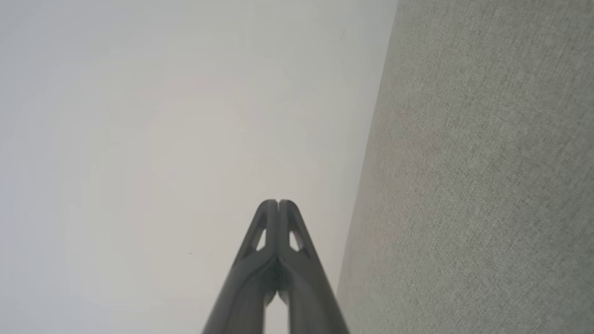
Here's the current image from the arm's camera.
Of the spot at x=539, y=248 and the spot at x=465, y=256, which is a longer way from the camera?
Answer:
The spot at x=465, y=256
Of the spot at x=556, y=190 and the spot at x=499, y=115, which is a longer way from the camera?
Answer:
The spot at x=499, y=115
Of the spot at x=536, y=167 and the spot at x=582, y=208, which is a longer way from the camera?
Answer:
The spot at x=536, y=167
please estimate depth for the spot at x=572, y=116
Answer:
Roughly 0.140 m
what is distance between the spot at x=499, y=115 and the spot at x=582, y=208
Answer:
Roughly 0.065 m
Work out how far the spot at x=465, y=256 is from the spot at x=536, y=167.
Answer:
Roughly 0.080 m
